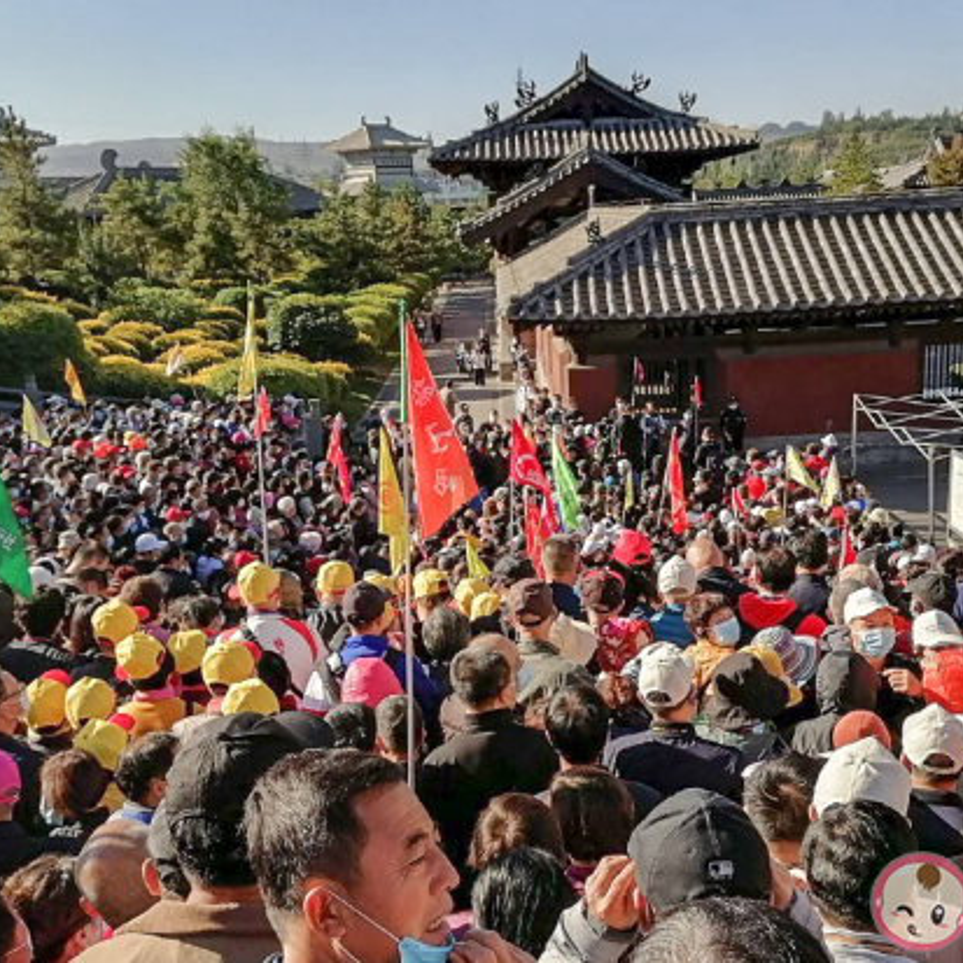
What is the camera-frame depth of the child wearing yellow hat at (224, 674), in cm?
515.2
